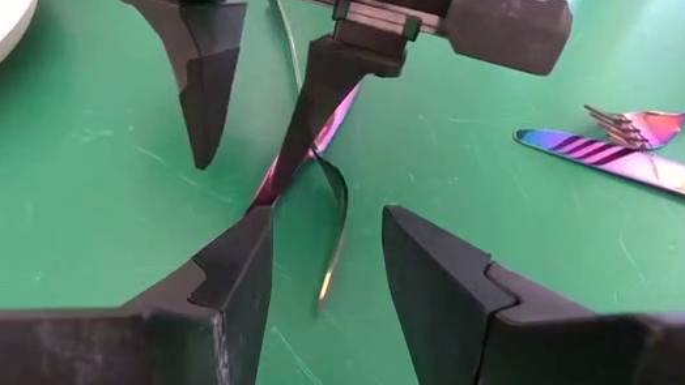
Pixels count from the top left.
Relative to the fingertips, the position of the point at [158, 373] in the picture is lower.
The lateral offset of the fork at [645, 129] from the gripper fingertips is 175 millimetres right.
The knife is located 203 millimetres from the end effector's fingertips.
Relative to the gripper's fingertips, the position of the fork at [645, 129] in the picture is higher.
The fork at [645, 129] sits 222 millimetres from the camera.
